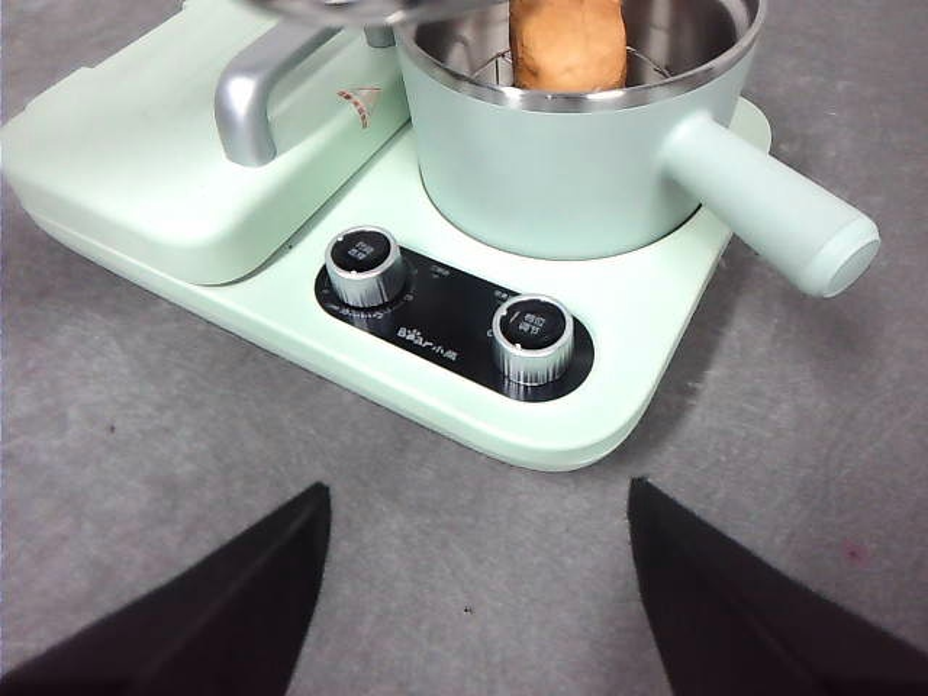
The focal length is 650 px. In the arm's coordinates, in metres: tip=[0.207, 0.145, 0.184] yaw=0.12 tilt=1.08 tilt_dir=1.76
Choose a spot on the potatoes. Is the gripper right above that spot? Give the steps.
Potatoes: at (569, 41)
Going straight down, the gripper lands: below the image
Offset right in the image ≈ 0.035 m
Offset up in the image ≈ 0.219 m
Image right, in the arm's axes = (cos(yaw), sin(yaw)) = (cos(0.12), sin(0.12)) = (0.993, 0.120)
Image up, in the arm's axes = (-sin(yaw), cos(yaw)) = (-0.120, 0.993)
Move = offset right · image right + offset up · image up = 0.035 · (0.993, 0.120) + 0.219 · (-0.120, 0.993) = (0.008, 0.222) m
Target = tip + move = (0.207, 0.145) + (0.008, 0.222) = (0.215, 0.367) m
Distance to move = √(0.008² + 0.222²) = 0.222 m
Lined up (within 0.02 m)? 0.222 ≥ 0.02, so no
